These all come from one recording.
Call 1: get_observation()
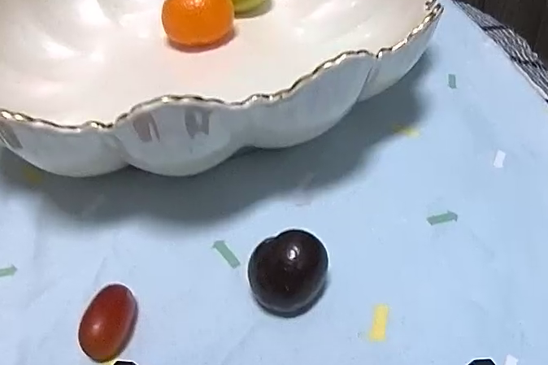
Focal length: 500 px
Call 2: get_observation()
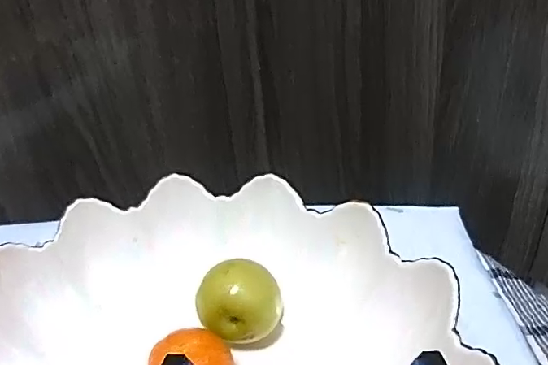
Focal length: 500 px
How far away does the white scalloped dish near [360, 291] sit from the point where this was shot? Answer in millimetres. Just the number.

270

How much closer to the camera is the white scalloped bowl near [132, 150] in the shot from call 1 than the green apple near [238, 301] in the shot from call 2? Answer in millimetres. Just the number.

89

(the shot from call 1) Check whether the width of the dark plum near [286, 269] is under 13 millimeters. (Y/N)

N

